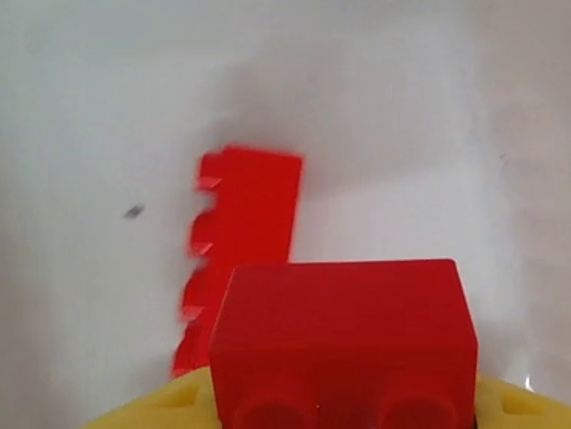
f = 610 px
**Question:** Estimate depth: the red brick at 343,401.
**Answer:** 0.070 meters

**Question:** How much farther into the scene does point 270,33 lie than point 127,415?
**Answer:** 0.088 meters

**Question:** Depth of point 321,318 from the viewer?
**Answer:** 0.072 meters

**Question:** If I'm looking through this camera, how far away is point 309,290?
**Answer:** 0.077 meters

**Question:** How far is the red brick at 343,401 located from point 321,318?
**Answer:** 0.010 meters

